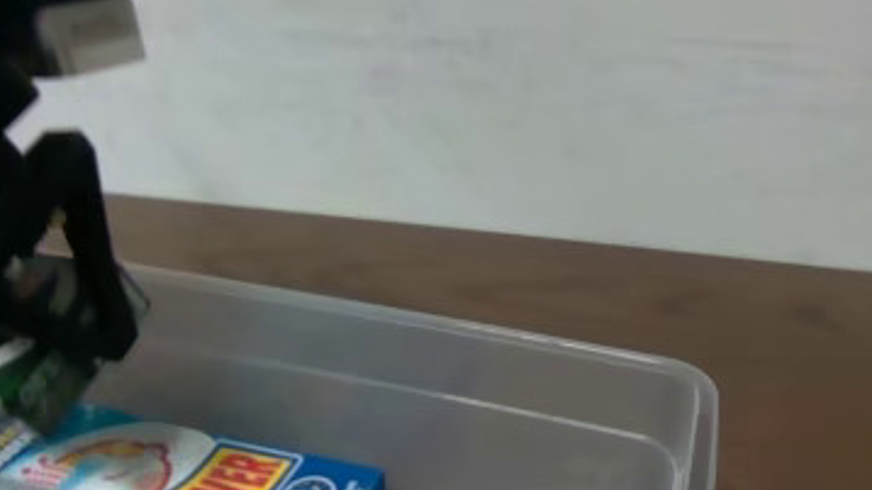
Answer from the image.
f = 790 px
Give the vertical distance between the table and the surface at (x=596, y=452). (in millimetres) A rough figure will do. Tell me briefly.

The surface at (x=596, y=452) is 57 mm above the table.

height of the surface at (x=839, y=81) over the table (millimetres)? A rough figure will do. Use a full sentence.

Measured up from the table, the surface at (x=839, y=81) is at 138 mm.

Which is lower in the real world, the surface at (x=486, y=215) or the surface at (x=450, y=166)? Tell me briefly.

The one that's lower is the surface at (x=486, y=215).

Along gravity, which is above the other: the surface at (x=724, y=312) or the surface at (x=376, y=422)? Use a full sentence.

Of the surface at (x=724, y=312) and the surface at (x=376, y=422), the surface at (x=376, y=422) is higher.

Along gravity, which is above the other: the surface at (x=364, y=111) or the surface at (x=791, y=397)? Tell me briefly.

The one that's higher is the surface at (x=364, y=111).

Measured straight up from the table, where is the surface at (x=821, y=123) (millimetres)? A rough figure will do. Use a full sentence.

Relative to the table, the height of the surface at (x=821, y=123) is 109 mm.

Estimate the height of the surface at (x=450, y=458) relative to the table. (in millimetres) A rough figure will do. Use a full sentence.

Relative to the table, the height of the surface at (x=450, y=458) is 38 mm.

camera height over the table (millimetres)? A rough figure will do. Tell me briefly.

The camera is 251 mm above the table.

